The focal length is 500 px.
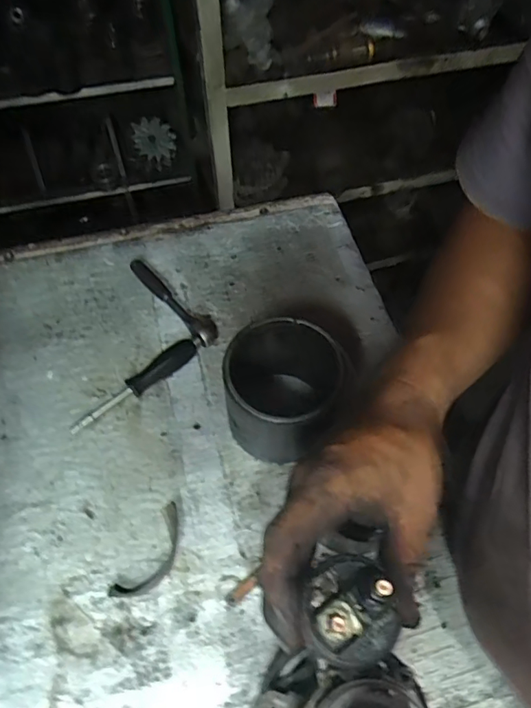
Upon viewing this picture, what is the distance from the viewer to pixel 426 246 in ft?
5.475

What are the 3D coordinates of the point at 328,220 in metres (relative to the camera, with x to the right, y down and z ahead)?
(0.087, -0.185, 0.700)

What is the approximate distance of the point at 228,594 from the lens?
0.457 metres

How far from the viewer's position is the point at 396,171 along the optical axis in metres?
1.396

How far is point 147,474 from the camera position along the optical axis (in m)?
0.512

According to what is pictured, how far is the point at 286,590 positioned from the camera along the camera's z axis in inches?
10.16

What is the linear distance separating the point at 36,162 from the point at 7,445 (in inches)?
34.12

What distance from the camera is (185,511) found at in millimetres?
494

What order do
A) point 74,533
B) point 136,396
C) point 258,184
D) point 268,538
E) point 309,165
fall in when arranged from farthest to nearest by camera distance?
1. point 309,165
2. point 258,184
3. point 136,396
4. point 74,533
5. point 268,538

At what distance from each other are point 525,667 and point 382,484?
0.151 meters

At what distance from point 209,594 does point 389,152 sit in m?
1.262

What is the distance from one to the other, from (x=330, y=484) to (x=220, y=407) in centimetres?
28.4

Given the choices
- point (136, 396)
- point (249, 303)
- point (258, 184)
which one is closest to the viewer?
point (136, 396)

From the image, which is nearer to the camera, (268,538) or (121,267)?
(268,538)

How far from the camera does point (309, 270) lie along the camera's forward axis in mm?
655

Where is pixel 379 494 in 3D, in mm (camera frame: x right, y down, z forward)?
(64, 79, 282)

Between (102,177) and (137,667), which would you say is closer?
(137,667)

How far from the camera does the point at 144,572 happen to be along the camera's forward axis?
0.466 meters

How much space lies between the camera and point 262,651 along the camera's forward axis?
1.438 feet

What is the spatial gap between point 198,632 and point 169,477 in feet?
0.472

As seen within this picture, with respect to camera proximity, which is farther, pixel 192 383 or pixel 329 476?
pixel 192 383

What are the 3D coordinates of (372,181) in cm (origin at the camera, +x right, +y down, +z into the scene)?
(30.3, -48.6, 142.7)

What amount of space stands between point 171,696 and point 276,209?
572mm
